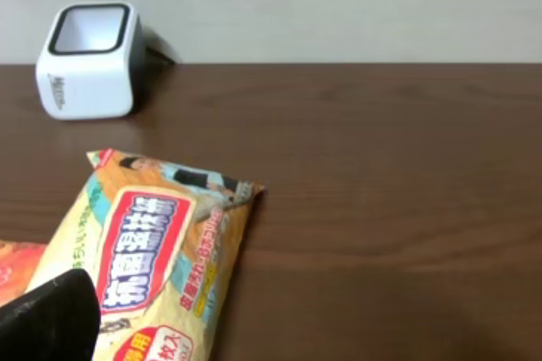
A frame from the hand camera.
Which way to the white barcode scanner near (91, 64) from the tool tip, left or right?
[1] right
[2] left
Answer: 2
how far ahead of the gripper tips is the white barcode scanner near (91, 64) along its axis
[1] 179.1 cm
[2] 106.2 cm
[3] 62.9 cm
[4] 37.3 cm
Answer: 4
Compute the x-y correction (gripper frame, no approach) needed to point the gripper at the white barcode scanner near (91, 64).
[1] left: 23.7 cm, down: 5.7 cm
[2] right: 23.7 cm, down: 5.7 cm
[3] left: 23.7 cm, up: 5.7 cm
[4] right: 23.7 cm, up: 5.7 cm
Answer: 1
